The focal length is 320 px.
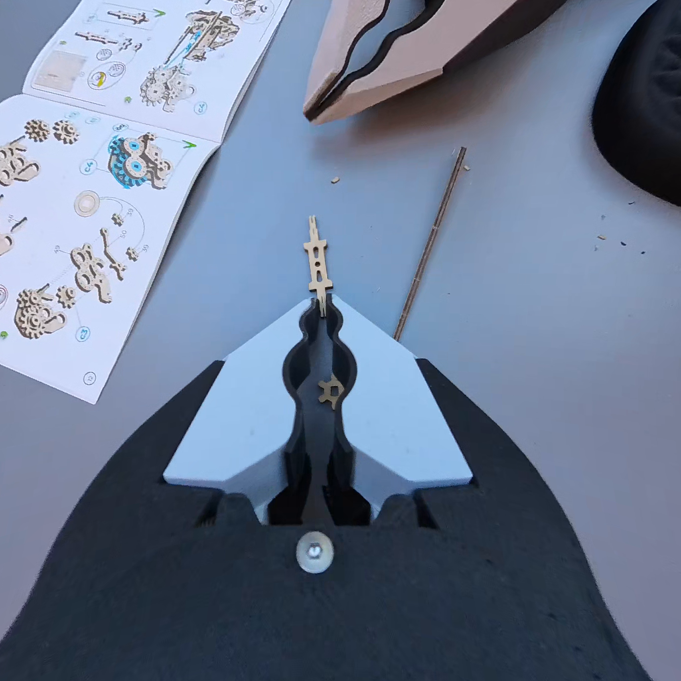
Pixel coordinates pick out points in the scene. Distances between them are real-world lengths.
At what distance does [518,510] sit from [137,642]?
2.48 inches

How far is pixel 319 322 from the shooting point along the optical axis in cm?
15.0

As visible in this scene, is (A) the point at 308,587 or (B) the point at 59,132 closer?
(A) the point at 308,587

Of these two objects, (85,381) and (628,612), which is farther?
(85,381)

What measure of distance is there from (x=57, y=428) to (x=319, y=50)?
21.5 centimetres

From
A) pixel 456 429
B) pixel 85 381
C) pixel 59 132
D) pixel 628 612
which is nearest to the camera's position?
pixel 456 429

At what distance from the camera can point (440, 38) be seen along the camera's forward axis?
135 mm

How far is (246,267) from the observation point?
0.526 feet

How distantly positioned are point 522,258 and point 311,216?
0.342 feet

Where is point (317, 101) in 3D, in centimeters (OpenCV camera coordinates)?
(-1.1, -11.6, 15.1)

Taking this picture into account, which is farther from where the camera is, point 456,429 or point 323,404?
point 323,404

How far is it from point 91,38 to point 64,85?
38 millimetres

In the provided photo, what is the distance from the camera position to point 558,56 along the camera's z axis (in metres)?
0.176

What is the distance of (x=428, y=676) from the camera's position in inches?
1.62

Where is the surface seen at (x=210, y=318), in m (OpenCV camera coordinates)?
(-0.065, -0.011, 0.156)

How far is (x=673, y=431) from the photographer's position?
0.139 metres

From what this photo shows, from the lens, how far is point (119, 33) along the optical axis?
191mm

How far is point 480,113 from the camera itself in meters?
0.171

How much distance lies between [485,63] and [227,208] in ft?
0.537

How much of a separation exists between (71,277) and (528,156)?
245 millimetres

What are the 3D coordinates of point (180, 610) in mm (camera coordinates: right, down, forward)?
(-22, 37, 45)

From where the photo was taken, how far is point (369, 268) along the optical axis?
0.518ft

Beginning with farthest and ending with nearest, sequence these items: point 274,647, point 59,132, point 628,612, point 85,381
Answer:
point 59,132, point 85,381, point 628,612, point 274,647
